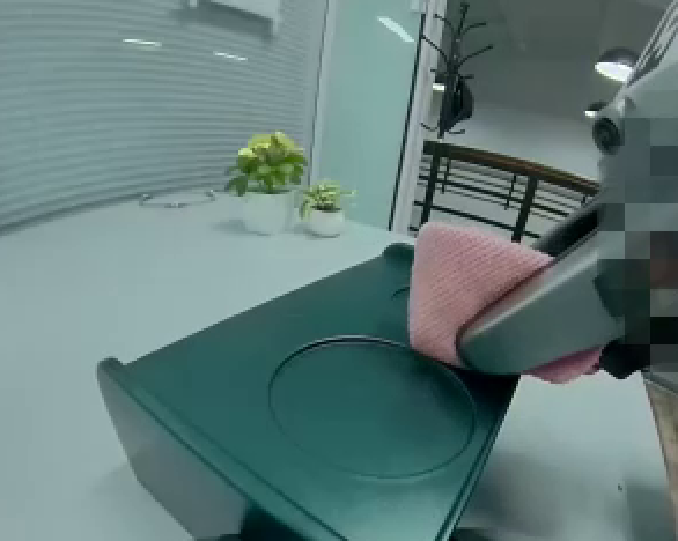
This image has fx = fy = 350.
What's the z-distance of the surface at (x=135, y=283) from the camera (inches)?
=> 13.9 inches
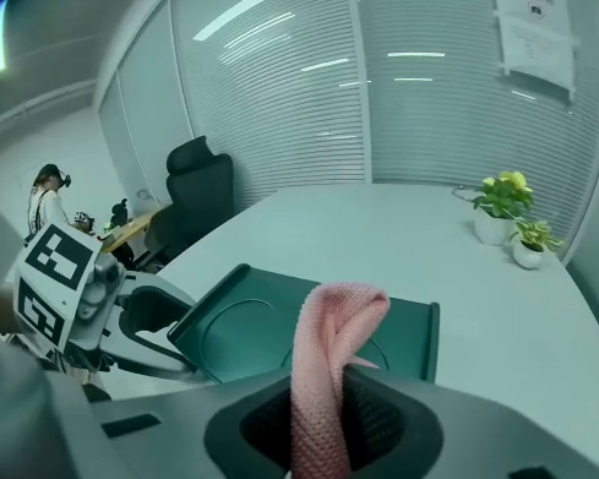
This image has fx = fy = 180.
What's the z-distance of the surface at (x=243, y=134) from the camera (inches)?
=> 37.7 inches
